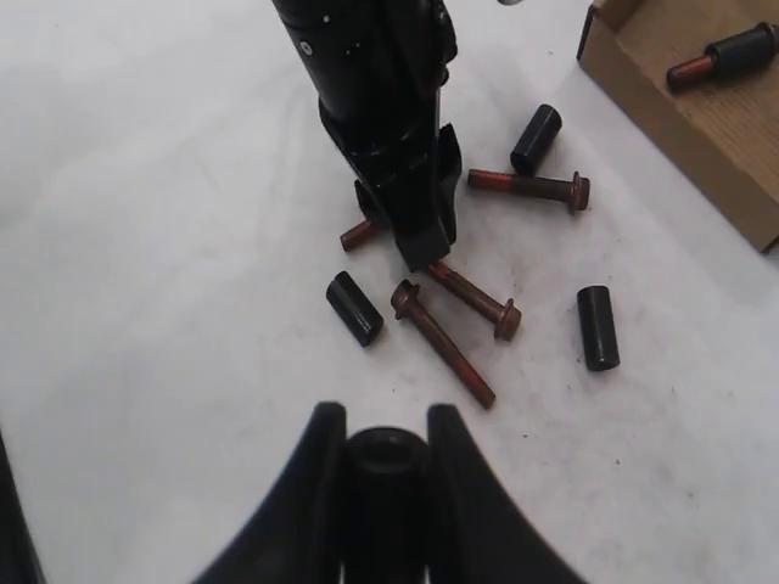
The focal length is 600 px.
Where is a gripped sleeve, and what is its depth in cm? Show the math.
Location: (384, 488)
Opposite edges: (345, 504), (428, 506)
Apparent size = √((428 - 345)² + (506 - 504)²) = 83 px
True size ≈ 1.4 cm
Distance = focal length · true size / apparent size = 600 · 1.4 / 83 = 10.1 cm
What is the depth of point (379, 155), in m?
0.235
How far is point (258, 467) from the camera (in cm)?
29.8
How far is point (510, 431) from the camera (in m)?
0.285
